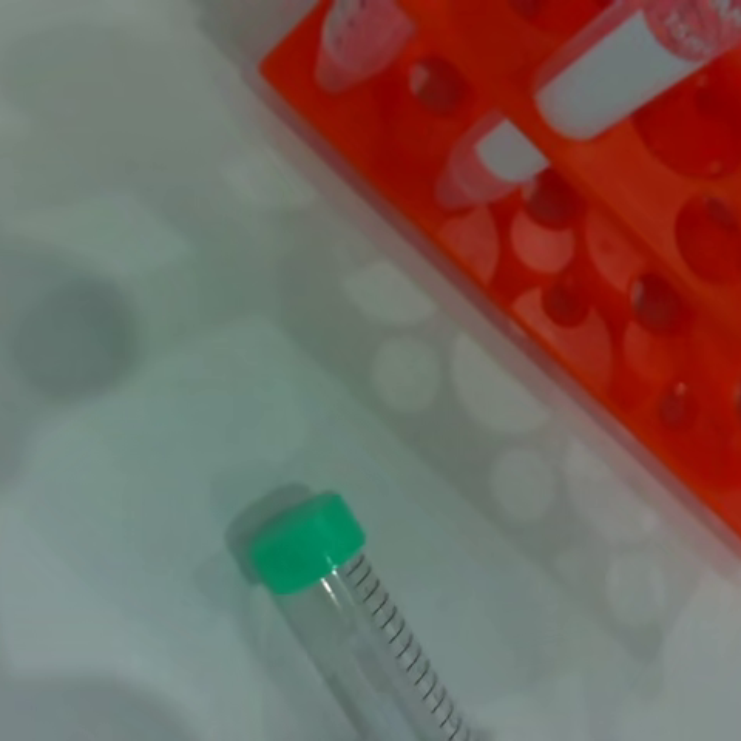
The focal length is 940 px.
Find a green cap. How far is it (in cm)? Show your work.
Position in the image: (315, 536)
Edges: (258, 573), (352, 514)
Span in pixels = sqrt((352 - 258)**2 + (573 - 514)**2) = 111 px
Real span ~ 2.1 cm
Distance = focal length * real span / span in pixels = 940 * 2.1 / 111 = 17.8 cm
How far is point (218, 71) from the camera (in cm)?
20.2
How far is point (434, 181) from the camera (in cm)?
20.5
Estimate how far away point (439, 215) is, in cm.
20.4
